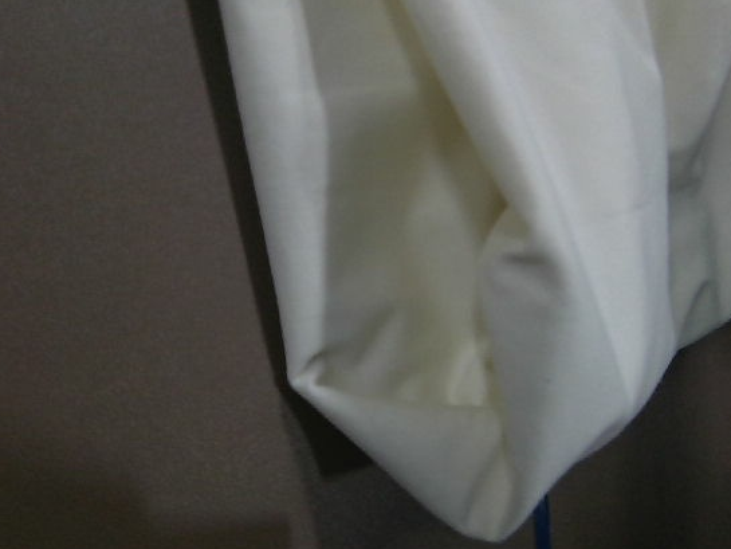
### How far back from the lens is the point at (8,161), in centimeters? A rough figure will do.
13 cm.

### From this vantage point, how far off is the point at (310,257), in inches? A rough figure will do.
7 in.

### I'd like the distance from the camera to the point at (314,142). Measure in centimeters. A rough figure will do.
18 cm.

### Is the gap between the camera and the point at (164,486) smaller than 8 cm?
No.

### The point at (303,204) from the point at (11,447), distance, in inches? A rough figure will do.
4 in.

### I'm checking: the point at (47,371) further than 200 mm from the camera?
No.

